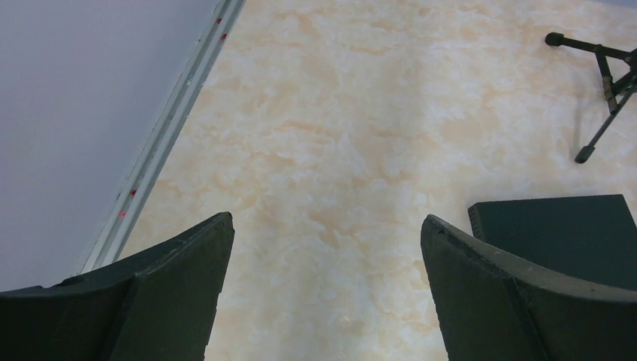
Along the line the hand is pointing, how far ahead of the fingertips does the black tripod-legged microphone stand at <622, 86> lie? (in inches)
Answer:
About 10.0 inches.
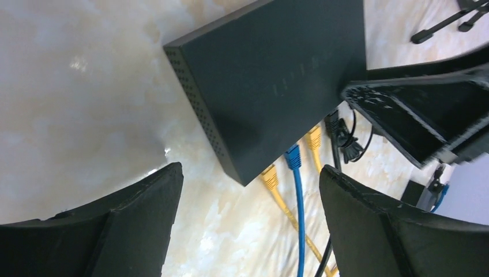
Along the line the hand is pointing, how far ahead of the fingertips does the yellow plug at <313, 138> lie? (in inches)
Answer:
About 2.5 inches.
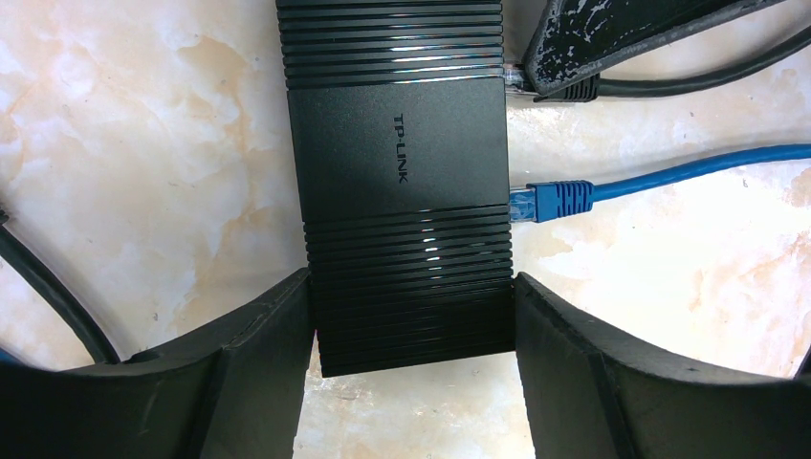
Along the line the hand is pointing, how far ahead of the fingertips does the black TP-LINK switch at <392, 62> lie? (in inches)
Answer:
About 1.3 inches.
